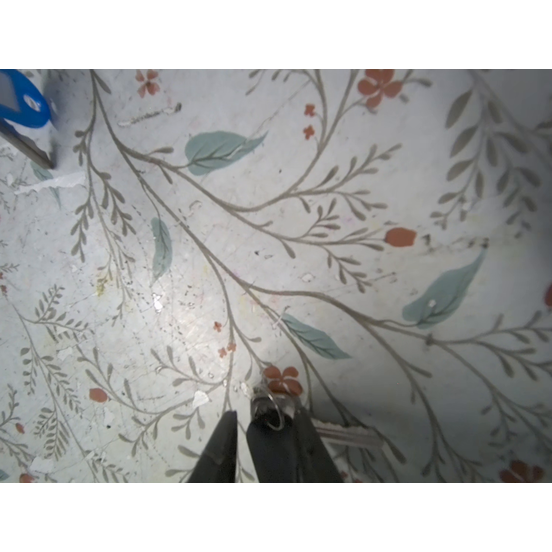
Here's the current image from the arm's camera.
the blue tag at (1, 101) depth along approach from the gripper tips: 4.9 centimeters
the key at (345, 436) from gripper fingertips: 3.4 centimeters
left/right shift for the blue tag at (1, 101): 9.6 centimeters left
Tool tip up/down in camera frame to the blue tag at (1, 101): up
